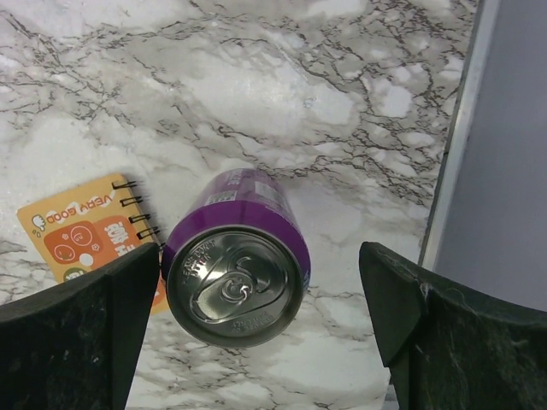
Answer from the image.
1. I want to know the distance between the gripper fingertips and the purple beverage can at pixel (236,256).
0.8 in
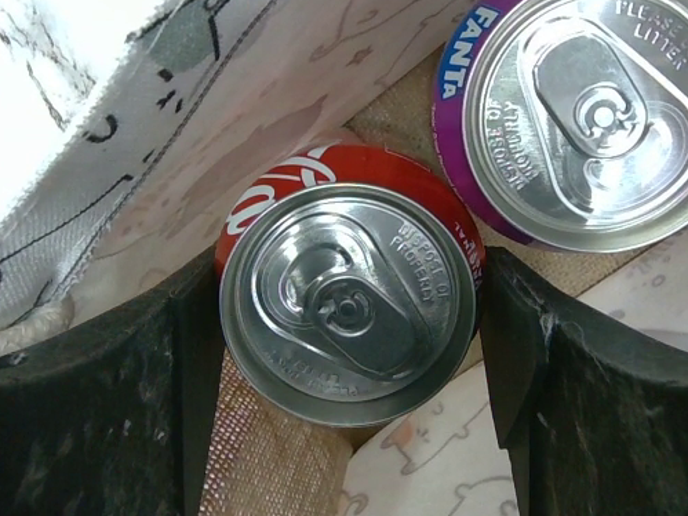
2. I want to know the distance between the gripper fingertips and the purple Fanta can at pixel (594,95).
3.0 in
